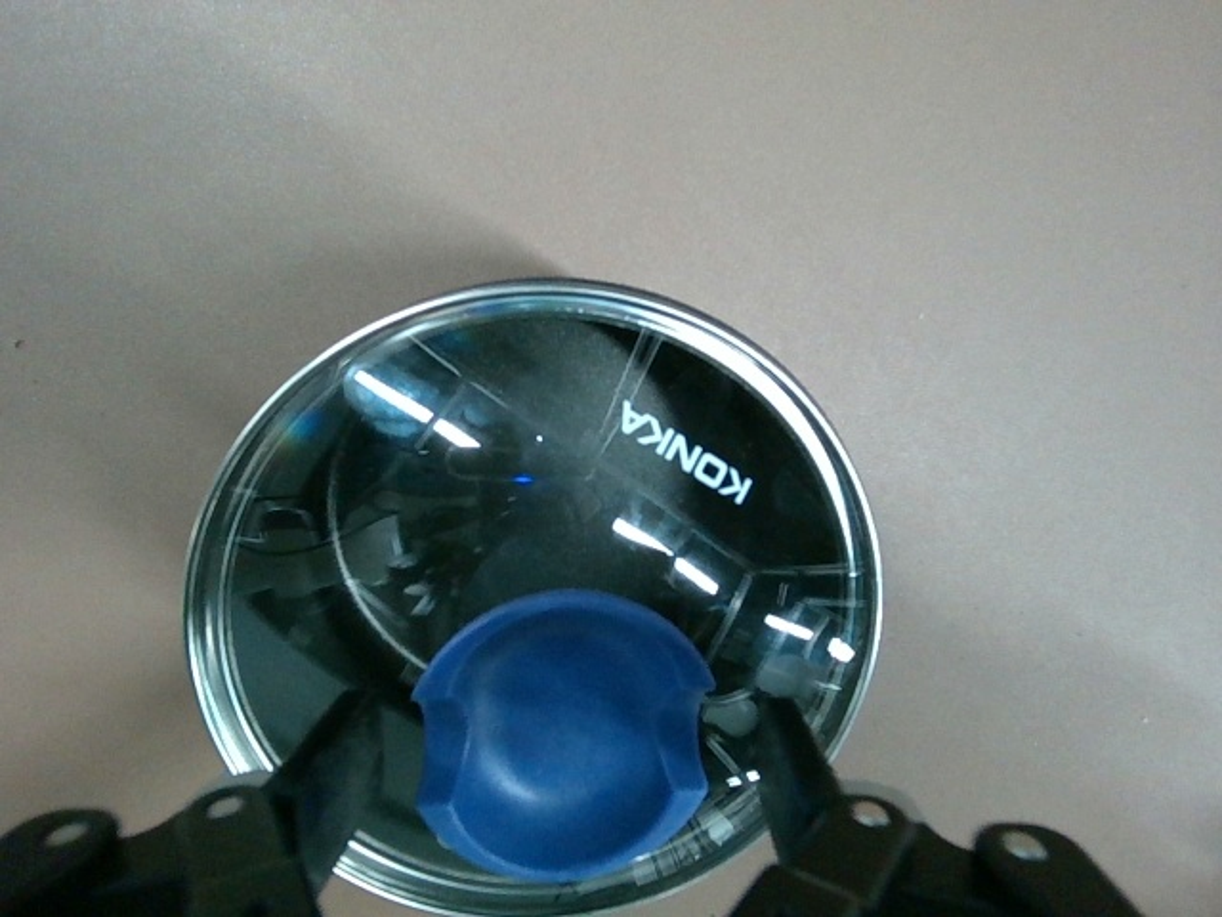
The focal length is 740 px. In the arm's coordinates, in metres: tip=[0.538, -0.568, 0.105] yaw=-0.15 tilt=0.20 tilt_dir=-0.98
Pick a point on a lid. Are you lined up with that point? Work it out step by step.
Lid: pixel (503, 444)
Where the gripper would land: (570, 746)
Gap right in the image ~ -0.012 m
Gap up in the image ~ 0.054 m
Image right, in the arm's axes = (cos(yaw), sin(yaw)) = (cos(-0.15), sin(-0.15)) = (0.989, -0.149)
Image up, in the arm's axes = (-sin(yaw), cos(yaw)) = (0.149, 0.989)
Move = gap right * image right + gap up * image up = -0.012 * (0.989, -0.149) + 0.054 * (0.149, 0.989) = (-0.004, 0.055) m
Target = tip + move = (0.538, -0.568) + (-0.004, 0.055) = (0.534, -0.513) m
Distance to move = sqrt((-0.004)**2 + 0.055**2) = 0.055 m
Lined up (within 0.02 m)? 0.055 >= 0.02, so no
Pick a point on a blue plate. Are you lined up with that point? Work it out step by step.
Blue plate: pixel (562, 702)
Where the gripper would land: (570, 746)
Gap right in the image ~ -0.001 m
Gap up in the image ~ 0.022 m
Image right, in the arm's axes = (cos(yaw), sin(yaw)) = (cos(-0.15), sin(-0.15)) = (0.989, -0.149)
Image up, in the arm's axes = (-sin(yaw), cos(yaw)) = (0.149, 0.989)
Move = gap right * image right + gap up * image up = -0.001 * (0.989, -0.149) + 0.022 * (0.149, 0.989) = (0.002, 0.022) m
Target = tip + move = (0.538, -0.568) + (0.002, 0.022) = (0.540, -0.546) m
Distance to move = sqrt(0.002**2 + 0.022**2) = 0.022 m
Lined up (within 0.02 m)? 0.022 >= 0.02, so no
